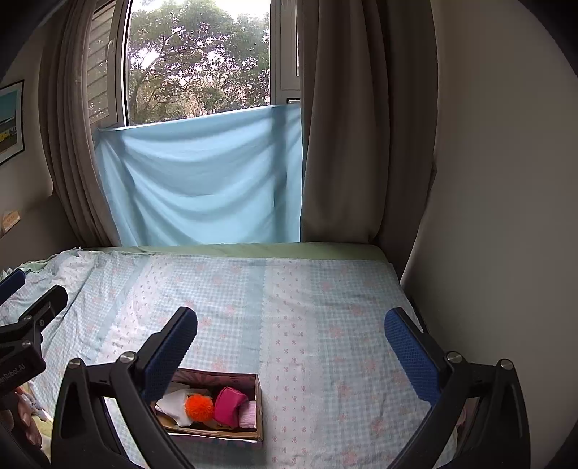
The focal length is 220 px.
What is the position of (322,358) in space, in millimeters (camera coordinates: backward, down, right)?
(-592, 327, 96)

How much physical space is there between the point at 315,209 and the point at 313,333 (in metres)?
0.538

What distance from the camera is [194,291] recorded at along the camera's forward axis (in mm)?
802

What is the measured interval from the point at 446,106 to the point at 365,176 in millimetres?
481

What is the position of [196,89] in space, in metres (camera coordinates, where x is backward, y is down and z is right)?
(-0.835, -0.795, -0.467)

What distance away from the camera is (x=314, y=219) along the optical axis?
3.314 feet

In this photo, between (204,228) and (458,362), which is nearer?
(458,362)

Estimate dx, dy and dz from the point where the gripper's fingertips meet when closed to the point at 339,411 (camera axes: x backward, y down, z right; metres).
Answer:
(-0.322, 0.392, 0.129)

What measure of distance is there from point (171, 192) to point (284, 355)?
1.037m

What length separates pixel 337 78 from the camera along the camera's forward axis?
625mm

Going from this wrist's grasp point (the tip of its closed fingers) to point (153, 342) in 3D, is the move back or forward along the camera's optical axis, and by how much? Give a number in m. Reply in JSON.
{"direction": "back", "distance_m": 0.051}

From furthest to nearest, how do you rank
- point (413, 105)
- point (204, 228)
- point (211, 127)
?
1. point (204, 228)
2. point (211, 127)
3. point (413, 105)

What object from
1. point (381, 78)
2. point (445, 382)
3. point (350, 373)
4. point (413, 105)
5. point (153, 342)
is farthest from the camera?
point (413, 105)

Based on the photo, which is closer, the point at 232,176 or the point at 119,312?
the point at 119,312

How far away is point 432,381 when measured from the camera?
0.200 feet

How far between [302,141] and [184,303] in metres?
0.785

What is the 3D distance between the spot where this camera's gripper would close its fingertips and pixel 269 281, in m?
0.729

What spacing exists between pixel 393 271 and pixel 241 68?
1.180 m

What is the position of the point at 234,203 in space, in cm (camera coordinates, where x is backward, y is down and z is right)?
(-116.6, -23.6, -29.9)

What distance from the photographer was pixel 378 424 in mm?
397

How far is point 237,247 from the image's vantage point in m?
1.031

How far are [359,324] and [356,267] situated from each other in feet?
0.932

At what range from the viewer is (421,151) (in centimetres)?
74.0

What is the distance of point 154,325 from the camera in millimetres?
659

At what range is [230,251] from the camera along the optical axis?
1.001 meters

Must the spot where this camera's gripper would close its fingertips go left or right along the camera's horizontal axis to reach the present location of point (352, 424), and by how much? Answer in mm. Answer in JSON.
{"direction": "right", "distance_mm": 158}

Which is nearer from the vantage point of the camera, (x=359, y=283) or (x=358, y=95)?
(x=358, y=95)
